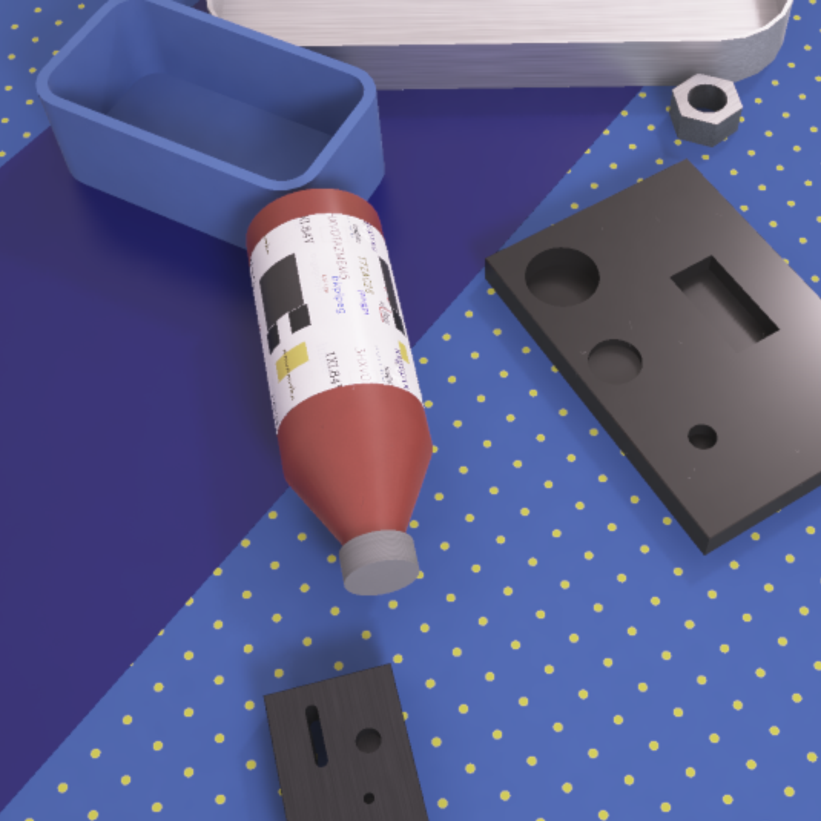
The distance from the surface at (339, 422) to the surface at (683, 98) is 0.276 meters.
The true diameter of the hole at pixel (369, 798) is 0.004 meters.
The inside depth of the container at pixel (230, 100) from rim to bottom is 0.049 meters.
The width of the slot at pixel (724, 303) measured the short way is 0.025 meters.
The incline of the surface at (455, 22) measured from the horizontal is 0 degrees.
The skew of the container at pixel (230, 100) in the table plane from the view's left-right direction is 28 degrees.
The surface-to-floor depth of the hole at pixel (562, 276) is 0.013 meters.
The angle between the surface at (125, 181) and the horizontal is 90 degrees.
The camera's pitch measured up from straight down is 32 degrees.
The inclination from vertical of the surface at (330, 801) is 90 degrees.
